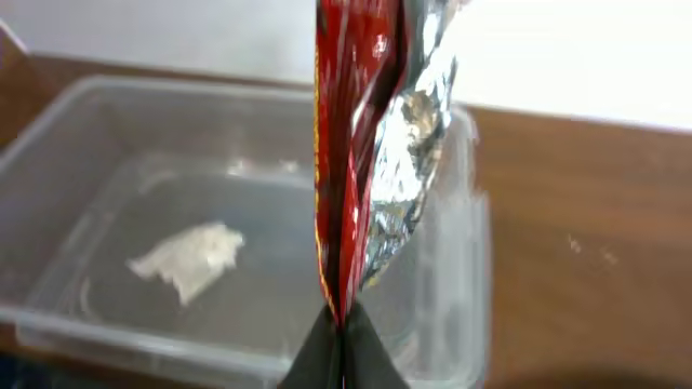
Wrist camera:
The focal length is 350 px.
The white tissue at (189, 259) appears at a camera distance of 320 mm.
From where the picture was taken, the spot at pixel (184, 211) is about 353 mm away.
The camera is separated from the spot at pixel (181, 216) by 348 mm.
